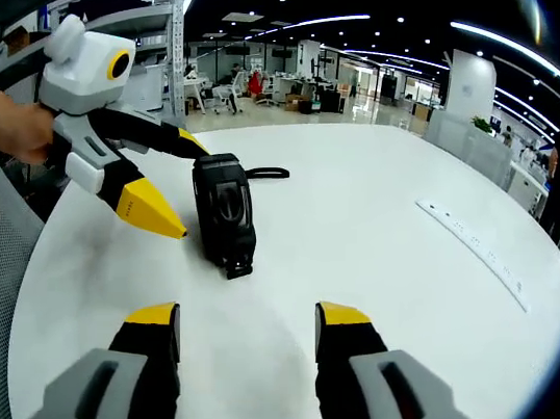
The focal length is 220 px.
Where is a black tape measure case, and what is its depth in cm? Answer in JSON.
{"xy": [222, 193], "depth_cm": 17.5}
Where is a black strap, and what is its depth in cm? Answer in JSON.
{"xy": [265, 173], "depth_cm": 34.2}
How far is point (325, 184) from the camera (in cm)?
33.2
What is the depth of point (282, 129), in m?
0.580
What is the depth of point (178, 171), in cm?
36.3
